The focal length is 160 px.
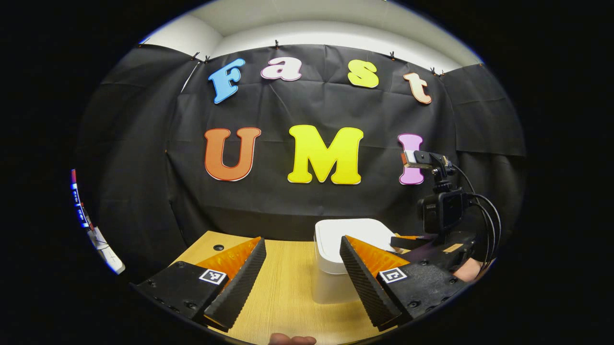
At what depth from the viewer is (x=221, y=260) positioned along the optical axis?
8.3 cm

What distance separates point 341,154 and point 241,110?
51.7 centimetres

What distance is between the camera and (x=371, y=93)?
0.66 metres

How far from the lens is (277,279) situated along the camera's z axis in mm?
368

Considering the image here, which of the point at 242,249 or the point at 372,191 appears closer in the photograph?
the point at 242,249

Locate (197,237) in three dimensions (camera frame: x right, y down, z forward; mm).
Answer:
(-583, 383, 604)

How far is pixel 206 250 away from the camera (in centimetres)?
43.0

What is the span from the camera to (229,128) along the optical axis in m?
0.61

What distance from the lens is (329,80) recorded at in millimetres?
645

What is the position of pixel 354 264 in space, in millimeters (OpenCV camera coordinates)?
(37, 78, 95)

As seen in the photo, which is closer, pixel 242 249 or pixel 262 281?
pixel 242 249

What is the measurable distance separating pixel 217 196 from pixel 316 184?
44.9cm

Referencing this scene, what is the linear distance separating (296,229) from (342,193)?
26.9 centimetres

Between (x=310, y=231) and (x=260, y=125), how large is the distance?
57.5 centimetres

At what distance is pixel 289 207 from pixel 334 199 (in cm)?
19.4

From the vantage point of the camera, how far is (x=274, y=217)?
0.64 m

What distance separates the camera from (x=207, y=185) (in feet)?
1.96

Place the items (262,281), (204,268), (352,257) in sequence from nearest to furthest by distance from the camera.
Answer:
(204,268) → (352,257) → (262,281)

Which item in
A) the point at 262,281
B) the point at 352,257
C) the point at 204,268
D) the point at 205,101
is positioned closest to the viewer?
the point at 204,268

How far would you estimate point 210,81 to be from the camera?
1.911 ft

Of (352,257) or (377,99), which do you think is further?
(377,99)

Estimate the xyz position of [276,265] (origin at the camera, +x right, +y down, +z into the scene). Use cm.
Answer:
(-10.4, 35.9, 44.4)

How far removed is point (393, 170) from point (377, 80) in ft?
1.98
